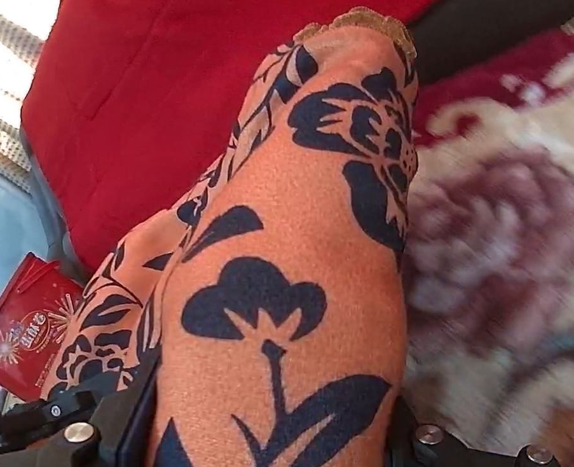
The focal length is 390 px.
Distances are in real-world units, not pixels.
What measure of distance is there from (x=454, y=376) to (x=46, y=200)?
136.3 cm

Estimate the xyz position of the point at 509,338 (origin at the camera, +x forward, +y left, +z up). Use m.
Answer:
(0.148, -0.100, -0.044)

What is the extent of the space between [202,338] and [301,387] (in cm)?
2.4

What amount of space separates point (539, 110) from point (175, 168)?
0.50 meters

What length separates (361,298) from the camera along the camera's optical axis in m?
0.09

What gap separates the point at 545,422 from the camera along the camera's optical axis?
0.375 feet

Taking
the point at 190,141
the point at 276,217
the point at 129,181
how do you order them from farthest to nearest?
the point at 129,181 > the point at 190,141 > the point at 276,217

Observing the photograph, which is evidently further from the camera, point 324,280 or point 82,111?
point 82,111

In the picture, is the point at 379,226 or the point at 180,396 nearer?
the point at 180,396

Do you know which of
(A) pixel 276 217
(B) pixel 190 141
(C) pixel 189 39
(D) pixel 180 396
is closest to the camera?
(D) pixel 180 396

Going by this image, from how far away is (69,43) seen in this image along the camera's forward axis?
62.2 centimetres

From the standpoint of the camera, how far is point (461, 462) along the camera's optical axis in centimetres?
6.4

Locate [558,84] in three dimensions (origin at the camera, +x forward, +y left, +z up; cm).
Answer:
(19.3, -17.6, 9.6)

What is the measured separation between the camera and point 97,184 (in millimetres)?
728

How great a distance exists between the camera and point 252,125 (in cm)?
16.2

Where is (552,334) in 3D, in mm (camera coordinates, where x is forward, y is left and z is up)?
(132, -113, -40)

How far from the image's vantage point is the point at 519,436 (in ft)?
0.39

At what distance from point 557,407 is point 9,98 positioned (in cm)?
146.8

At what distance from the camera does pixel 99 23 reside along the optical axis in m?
0.55

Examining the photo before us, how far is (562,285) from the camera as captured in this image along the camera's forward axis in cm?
13.5

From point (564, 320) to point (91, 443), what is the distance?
0.559 ft

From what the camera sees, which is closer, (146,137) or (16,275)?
(146,137)

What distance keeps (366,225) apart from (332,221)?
10mm
